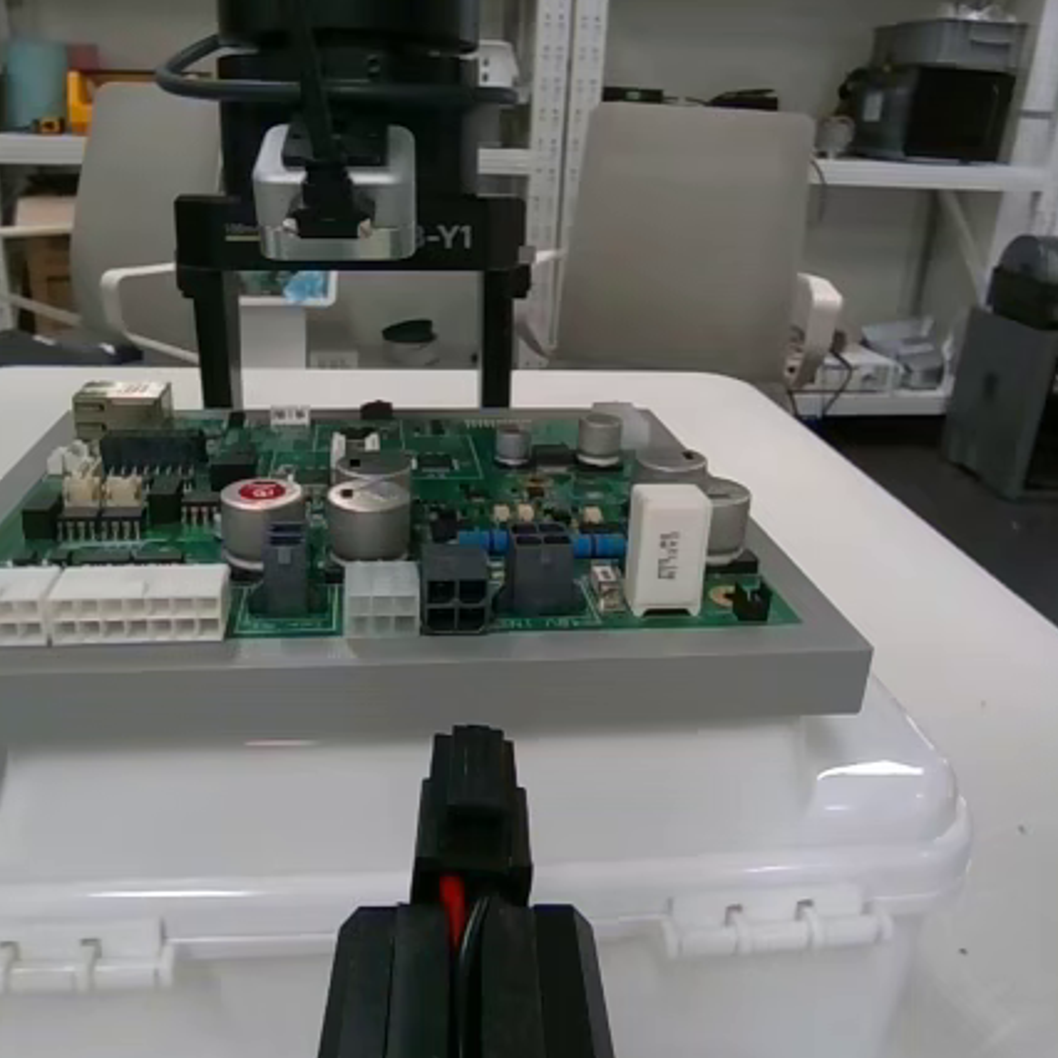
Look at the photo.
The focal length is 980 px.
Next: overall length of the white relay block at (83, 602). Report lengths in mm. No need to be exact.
It's about 32 millimetres long.
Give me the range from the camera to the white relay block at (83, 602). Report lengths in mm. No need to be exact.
I'd estimate 176 millimetres.
